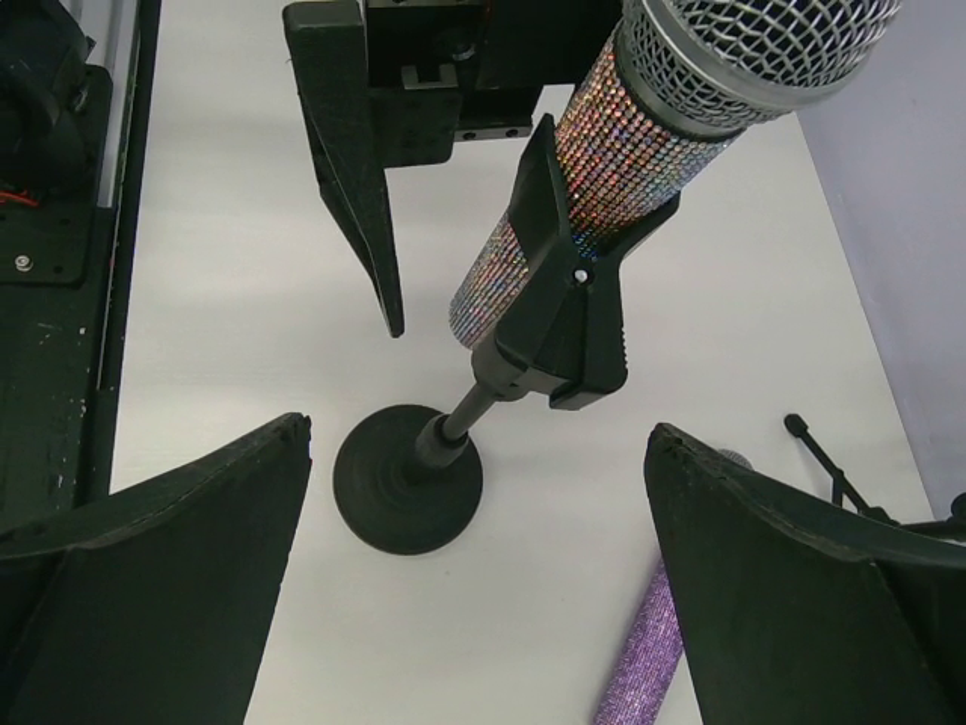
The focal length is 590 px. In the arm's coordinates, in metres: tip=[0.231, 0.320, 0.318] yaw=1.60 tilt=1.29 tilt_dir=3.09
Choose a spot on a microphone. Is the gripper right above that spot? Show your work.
Microphone: at (689, 71)
Going straight down, the gripper lands at: (362, 546)
Offset right in the image ≈ 0.030 m
Offset up in the image ≈ 0.067 m
Image right, in the arm's axes = (cos(yaw), sin(yaw)) = (cos(1.60), sin(1.60)) = (-0.029, 1.000)
Image up, in the arm's axes = (-sin(yaw), cos(yaw)) = (-1.000, -0.029)
Move = offset right * image right + offset up * image up = 0.030 * (-0.029, 1.000) + 0.067 * (-1.000, -0.029) = (-0.068, 0.028) m
New position = tip + move = (0.231, 0.320) + (-0.068, 0.028) = (0.163, 0.348) m
Distance to move = sqrt((-0.068)^2 + 0.028^2) = 0.074 m
Lined up (within 0.02 m)? 0.074 >= 0.02, so no
